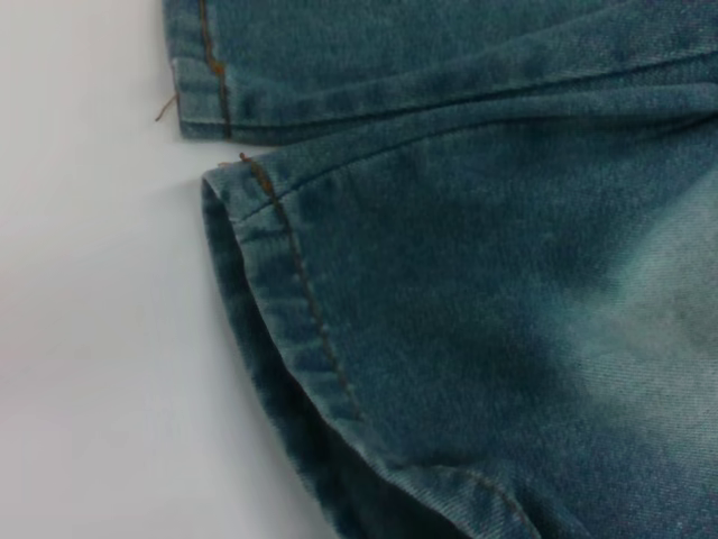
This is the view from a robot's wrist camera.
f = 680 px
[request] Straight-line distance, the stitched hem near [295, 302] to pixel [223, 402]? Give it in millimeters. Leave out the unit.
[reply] 38
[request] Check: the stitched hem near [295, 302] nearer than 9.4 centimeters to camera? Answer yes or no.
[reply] no
